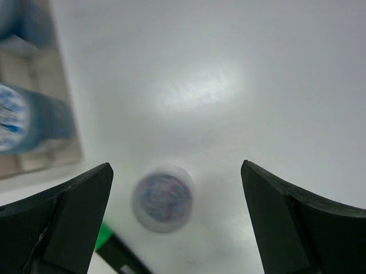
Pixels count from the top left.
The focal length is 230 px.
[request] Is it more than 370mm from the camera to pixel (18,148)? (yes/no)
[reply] no
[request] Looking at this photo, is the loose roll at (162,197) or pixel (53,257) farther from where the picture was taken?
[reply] loose roll at (162,197)
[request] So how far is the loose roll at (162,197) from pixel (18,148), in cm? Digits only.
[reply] 15.3
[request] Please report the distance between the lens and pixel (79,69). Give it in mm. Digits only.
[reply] 276
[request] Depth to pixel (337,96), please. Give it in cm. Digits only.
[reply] 25.8
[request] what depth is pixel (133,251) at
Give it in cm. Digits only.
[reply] 26.6
